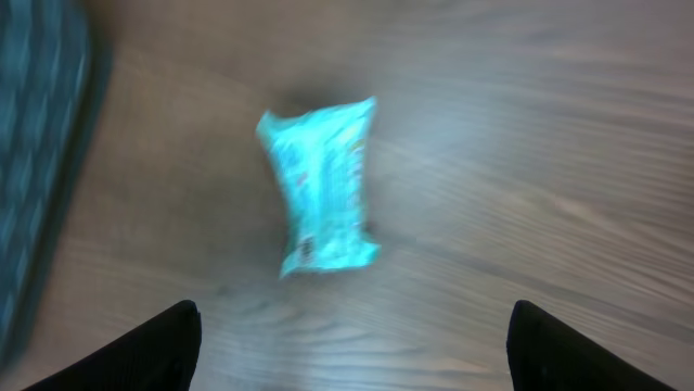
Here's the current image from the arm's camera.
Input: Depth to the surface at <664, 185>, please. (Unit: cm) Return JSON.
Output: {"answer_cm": 29.1}
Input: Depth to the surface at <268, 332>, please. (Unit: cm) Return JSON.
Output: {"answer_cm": 30.5}
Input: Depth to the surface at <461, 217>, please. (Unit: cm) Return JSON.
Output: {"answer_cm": 29.3}
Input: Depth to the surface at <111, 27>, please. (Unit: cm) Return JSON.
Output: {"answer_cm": 27.3}
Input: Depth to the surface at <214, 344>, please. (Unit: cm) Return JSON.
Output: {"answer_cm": 30.6}
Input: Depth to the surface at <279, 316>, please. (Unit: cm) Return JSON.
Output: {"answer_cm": 30.3}
